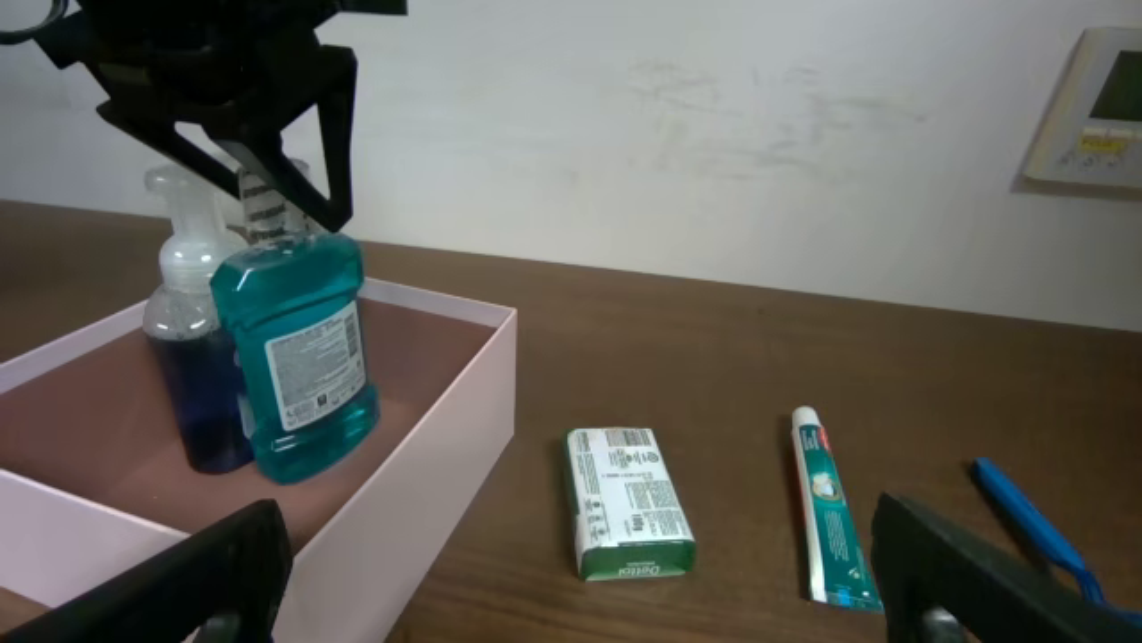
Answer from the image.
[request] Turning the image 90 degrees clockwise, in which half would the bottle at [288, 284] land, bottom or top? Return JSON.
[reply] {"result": "top"}
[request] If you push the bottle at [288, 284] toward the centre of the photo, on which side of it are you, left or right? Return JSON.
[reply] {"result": "left"}
